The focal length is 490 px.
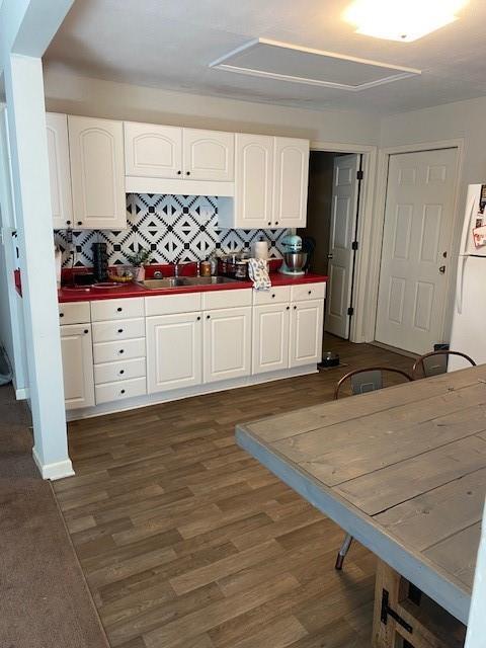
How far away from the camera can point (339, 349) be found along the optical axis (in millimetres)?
5297

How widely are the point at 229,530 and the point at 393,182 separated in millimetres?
4069

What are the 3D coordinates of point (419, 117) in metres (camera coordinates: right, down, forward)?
(1.70, -1.98, 4.69)

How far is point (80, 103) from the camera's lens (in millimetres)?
3623

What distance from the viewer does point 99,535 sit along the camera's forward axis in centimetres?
228

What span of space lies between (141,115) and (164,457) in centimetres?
264

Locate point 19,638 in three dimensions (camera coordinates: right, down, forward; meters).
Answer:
(-0.79, 1.11, 1.73)

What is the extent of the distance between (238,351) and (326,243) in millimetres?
2448

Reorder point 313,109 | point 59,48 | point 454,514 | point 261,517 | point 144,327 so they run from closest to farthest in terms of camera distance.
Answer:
point 454,514, point 261,517, point 59,48, point 144,327, point 313,109

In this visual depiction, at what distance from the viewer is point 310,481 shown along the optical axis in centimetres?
130

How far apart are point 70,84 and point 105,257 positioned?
1273 mm

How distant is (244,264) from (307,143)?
122cm

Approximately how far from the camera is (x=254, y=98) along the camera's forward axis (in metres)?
4.18

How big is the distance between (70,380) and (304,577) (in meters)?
2.07

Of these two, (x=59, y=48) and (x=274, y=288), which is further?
(x=274, y=288)

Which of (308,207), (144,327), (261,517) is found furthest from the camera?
(308,207)

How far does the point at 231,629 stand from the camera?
5.81 ft

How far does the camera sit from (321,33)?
8.67ft

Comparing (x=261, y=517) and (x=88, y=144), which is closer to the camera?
(x=261, y=517)

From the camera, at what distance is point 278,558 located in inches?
84.2

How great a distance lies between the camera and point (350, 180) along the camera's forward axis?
531cm

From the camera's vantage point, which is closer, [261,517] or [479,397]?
[479,397]

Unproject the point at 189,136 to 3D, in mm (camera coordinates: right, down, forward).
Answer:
(-408, -1442, 3748)
